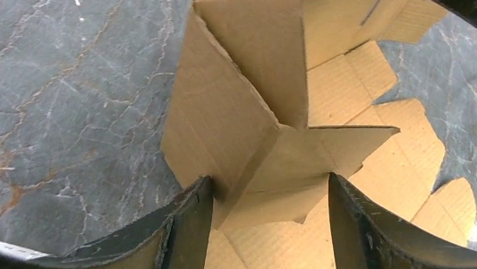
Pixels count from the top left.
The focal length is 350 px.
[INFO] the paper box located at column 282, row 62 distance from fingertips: 6.3 centimetres
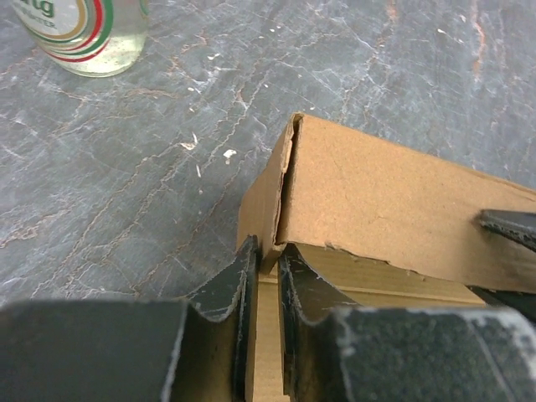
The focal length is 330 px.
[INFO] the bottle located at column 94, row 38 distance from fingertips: 13.5 centimetres
